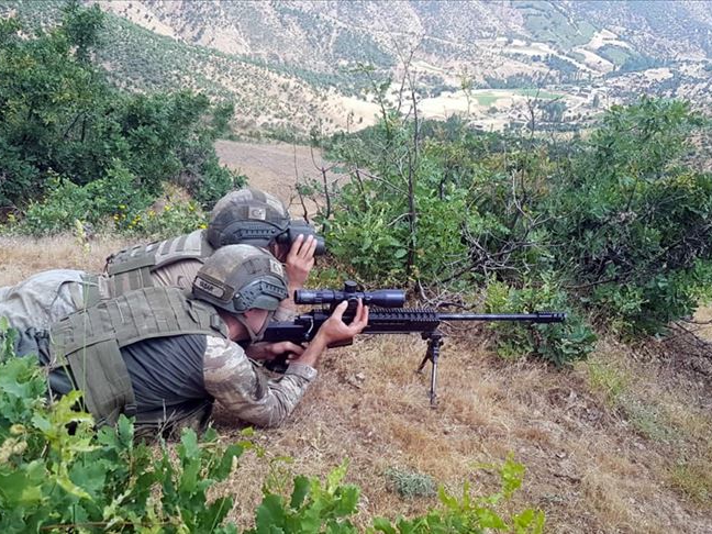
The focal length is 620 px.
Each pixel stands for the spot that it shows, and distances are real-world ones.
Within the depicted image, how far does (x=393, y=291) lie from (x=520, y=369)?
1293mm

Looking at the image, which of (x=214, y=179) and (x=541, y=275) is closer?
(x=541, y=275)

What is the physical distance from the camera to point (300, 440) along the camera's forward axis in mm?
3019

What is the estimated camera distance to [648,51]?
78.2 metres

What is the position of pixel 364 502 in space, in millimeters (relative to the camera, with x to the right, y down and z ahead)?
(34, 995, 2627)

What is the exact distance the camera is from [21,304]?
301 cm

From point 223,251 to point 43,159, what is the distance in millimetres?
9490

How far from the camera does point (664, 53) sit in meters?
73.2

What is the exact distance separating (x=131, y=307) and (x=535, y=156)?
446cm

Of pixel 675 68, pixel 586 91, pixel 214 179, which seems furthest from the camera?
pixel 675 68

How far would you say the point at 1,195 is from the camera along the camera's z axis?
33.4ft

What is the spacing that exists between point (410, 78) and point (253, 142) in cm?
2777

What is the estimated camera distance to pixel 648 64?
63683mm

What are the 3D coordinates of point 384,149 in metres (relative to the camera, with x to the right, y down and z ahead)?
(0.23, -0.98, 5.22)

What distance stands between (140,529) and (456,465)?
1967 millimetres

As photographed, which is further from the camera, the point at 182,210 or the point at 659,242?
the point at 182,210

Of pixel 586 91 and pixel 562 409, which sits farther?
pixel 586 91

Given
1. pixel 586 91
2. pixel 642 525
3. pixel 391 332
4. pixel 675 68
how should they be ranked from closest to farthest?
pixel 642 525 → pixel 391 332 → pixel 586 91 → pixel 675 68

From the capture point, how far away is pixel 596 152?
559 cm

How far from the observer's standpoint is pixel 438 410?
11.6 feet

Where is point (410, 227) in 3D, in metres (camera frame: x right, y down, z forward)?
(0.42, -0.30, 4.79)

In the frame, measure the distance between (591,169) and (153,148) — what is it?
31.1ft

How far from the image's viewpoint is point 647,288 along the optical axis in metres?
5.16
